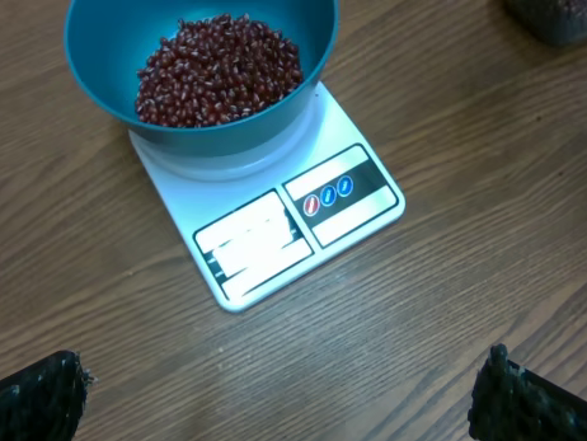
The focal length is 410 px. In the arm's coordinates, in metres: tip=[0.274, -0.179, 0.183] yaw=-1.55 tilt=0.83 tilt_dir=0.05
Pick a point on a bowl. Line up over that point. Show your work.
Bowl: at (116, 29)
Where the gripper would land: (291, 387)
Gap right in the image ≈ -0.121 m
Gap up in the image ≈ 0.229 m
Image right, in the arm's axes = (cos(yaw), sin(yaw)) = (cos(-1.55), sin(-1.55)) = (0.021, -1.000)
Image up, in the arm's axes = (-sin(yaw), cos(yaw)) = (1.000, 0.021)
Move = gap right × image right + gap up × image up = -0.121 × (0.021, -1.000) + 0.229 × (1.000, 0.021) = (0.226, 0.126) m
Target = tip + move = (0.274, -0.179) + (0.226, 0.126) = (0.500, -0.053) m
Distance to move = √(0.226² + 0.126²) = 0.259 m
Already lined up (within 0.02 m)? 0.259 ≥ 0.02, so no
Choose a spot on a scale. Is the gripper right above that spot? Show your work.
Scale: at (275, 205)
Where the gripper would land: (291, 387)
Gap right in the image ≈ -0.011 m
Gap up in the image ≈ 0.121 m
Image right, in the arm's axes = (cos(yaw), sin(yaw)) = (cos(-1.55), sin(-1.55)) = (0.021, -1.000)
Image up, in the arm's axes = (-sin(yaw), cos(yaw)) = (1.000, 0.021)
Move = gap right × image right + gap up × image up = -0.011 × (0.021, -1.000) + 0.121 × (1.000, 0.021) = (0.121, 0.014) m
Target = tip + move = (0.274, -0.179) + (0.121, 0.014) = (0.395, -0.165) m
Distance to move = √(0.121² + 0.014²) = 0.122 m
Lined up (within 0.02 m)? 0.122 ≥ 0.02, so no
